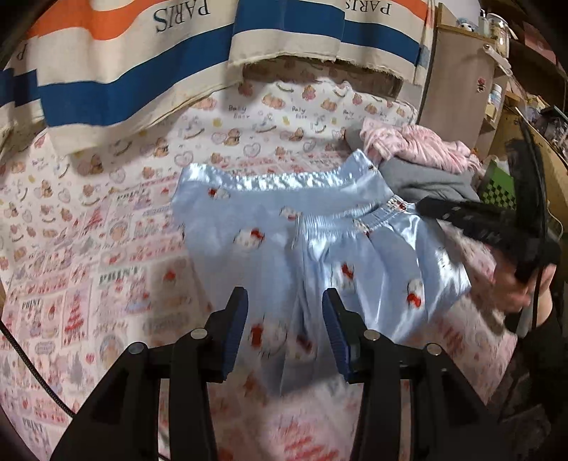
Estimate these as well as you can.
If you measured from the camera, would point (x=232, y=246) or point (x=101, y=173) be closer?
1) point (x=101, y=173)
2) point (x=232, y=246)
Answer: 2) point (x=232, y=246)
If you measured from the camera, would point (x=149, y=244) or point (x=283, y=395) be closer?
1) point (x=283, y=395)
2) point (x=149, y=244)
Answer: 1) point (x=283, y=395)
what depth is point (x=408, y=215) at
1) 0.048 meters
2) 0.099 meters
3) 0.203 meters
4) 0.024 meters
Answer: 3) 0.203 meters
What's the depth of point (x=273, y=255) in this frame?
1) 0.127 meters
2) 0.193 meters
3) 0.056 meters
4) 0.084 meters
Answer: 2) 0.193 meters
If I'm looking through this camera, how far away is point (x=141, y=261)?
1) 0.055 meters
2) 0.103 meters
3) 0.194 meters
Answer: 3) 0.194 meters
need distance point (x=283, y=395) to point (x=101, y=173)
1) 0.414 meters
2) 0.257 meters
Answer: 1) 0.414 meters
